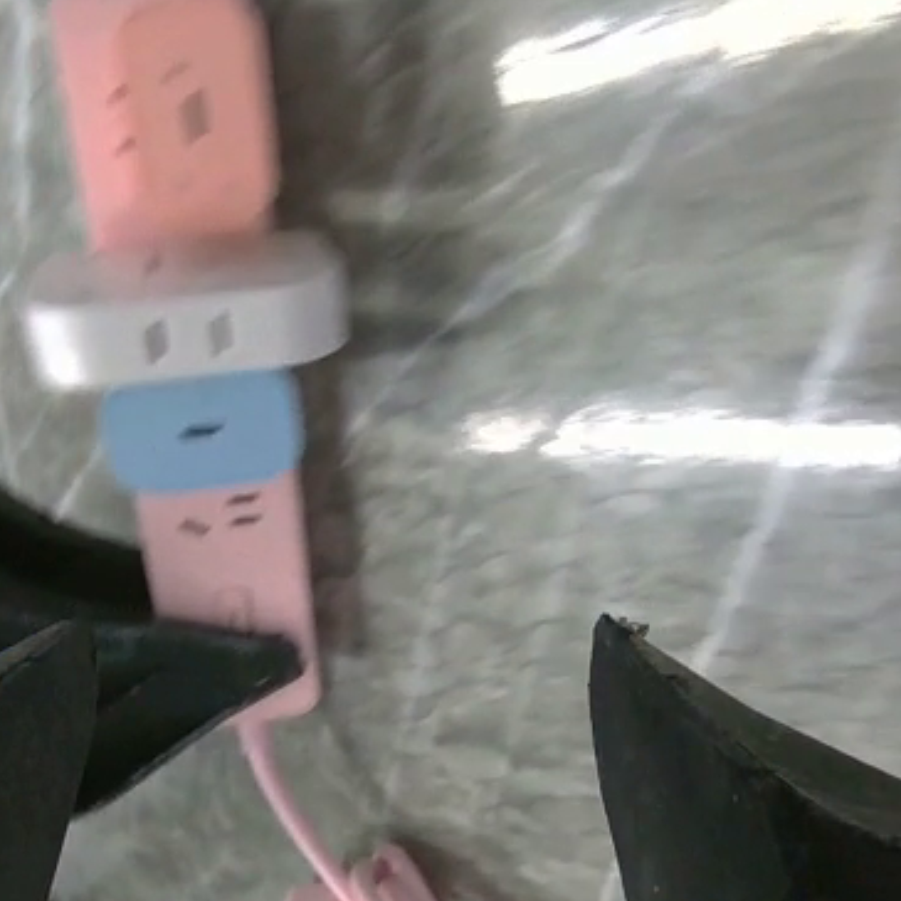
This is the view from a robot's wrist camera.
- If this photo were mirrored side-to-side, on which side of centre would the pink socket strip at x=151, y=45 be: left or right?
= right
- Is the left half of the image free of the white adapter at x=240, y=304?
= no
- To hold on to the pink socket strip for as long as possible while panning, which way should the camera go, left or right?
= left
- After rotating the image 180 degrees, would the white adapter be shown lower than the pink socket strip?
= no
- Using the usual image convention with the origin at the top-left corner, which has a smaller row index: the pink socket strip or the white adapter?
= the pink socket strip
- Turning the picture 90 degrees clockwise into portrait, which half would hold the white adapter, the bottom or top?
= top
